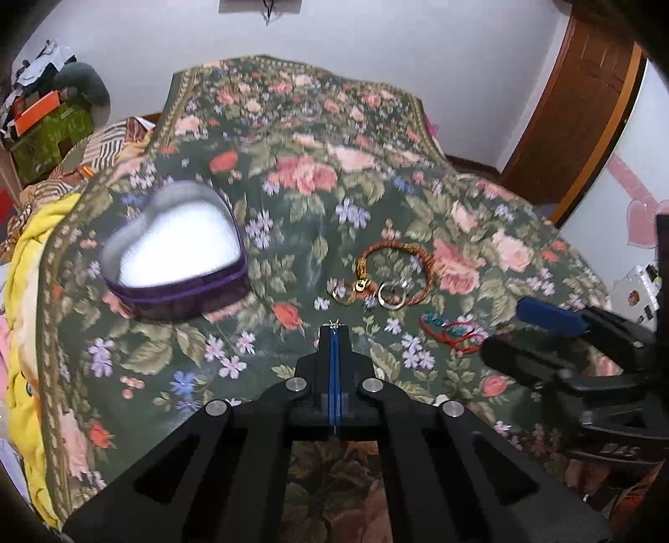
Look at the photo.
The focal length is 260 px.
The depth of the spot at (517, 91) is 1.220 m.
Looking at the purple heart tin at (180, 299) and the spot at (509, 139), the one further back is the spot at (509, 139).
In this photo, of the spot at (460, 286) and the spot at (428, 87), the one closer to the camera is the spot at (460, 286).
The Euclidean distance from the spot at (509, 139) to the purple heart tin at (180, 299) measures 2.437 m.
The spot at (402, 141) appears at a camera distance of 0.596 m.
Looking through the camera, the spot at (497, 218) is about 0.233 m away.
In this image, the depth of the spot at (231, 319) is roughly 0.140 m.
